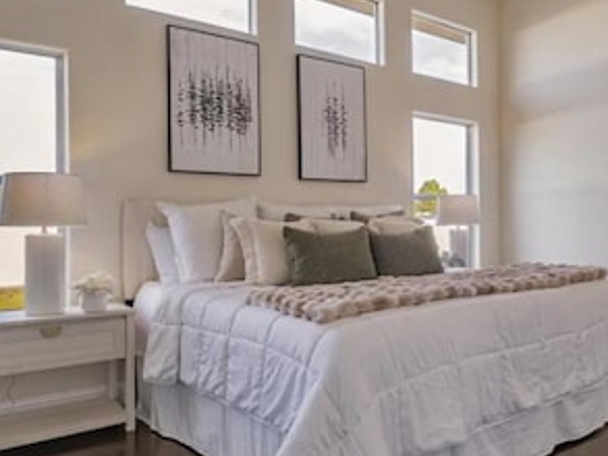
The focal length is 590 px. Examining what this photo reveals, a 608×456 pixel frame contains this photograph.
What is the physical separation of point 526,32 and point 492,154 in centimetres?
119

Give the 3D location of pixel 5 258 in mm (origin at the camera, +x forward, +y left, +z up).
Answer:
(3370, 1527, -154)

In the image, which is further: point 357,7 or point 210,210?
point 357,7

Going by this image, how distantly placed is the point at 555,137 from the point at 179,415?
390cm

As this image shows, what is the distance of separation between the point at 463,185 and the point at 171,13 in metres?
2.97

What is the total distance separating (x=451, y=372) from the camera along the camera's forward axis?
82.0 inches

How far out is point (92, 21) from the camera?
3503 mm

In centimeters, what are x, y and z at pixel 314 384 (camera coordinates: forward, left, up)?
(188, -5, -50)

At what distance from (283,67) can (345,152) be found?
770mm

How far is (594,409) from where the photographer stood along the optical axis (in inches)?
106

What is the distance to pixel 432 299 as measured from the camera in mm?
2271

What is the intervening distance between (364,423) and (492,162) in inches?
165

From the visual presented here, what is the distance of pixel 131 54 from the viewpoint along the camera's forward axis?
362cm

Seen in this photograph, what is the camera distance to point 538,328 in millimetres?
2406

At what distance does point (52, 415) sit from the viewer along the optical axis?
123 inches

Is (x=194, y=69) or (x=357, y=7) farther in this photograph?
(x=357, y=7)

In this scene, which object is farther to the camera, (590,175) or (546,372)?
(590,175)

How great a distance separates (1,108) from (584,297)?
314 cm

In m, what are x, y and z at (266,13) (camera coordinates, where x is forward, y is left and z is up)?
(4.10, 0.22, 1.48)

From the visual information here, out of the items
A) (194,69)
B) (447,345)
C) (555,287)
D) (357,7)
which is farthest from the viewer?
(357,7)

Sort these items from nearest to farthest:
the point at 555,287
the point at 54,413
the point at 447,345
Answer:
the point at 447,345, the point at 555,287, the point at 54,413

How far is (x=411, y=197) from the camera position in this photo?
15.9 feet

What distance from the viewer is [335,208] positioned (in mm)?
4082
